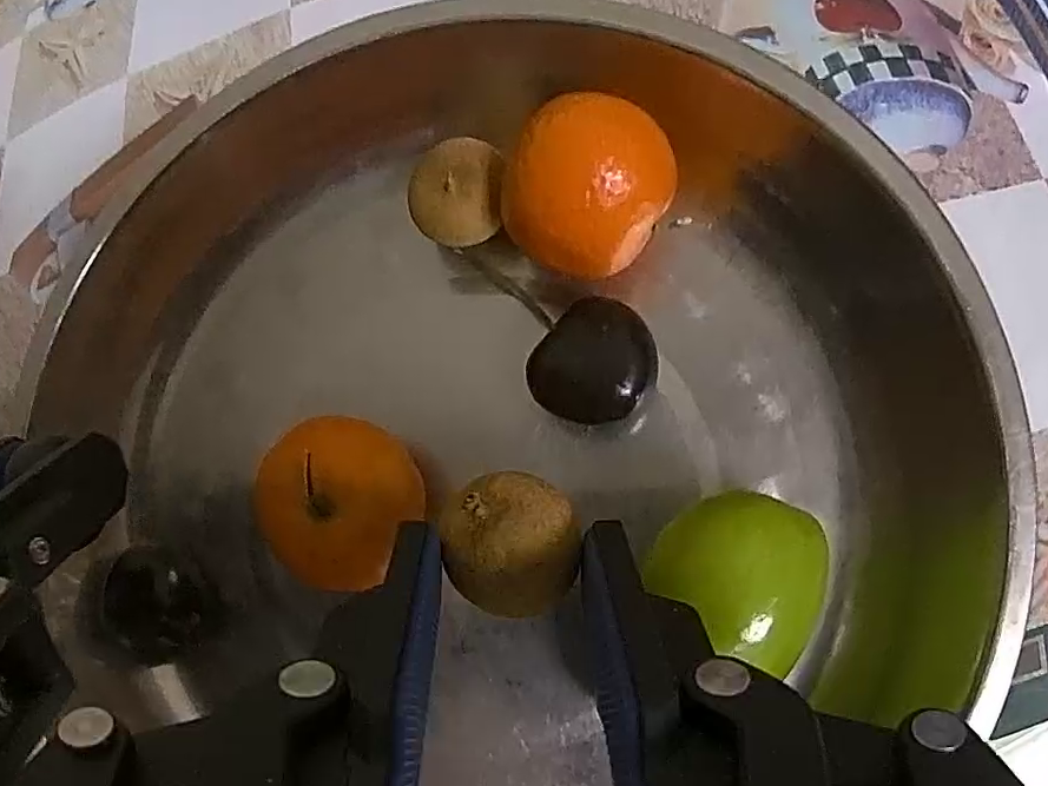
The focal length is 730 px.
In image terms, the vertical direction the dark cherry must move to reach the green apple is down.
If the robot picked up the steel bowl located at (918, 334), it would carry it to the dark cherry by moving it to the left in the frame.
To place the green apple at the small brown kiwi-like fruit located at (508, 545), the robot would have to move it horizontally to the left in the image.
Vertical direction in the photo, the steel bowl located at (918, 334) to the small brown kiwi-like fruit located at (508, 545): down.
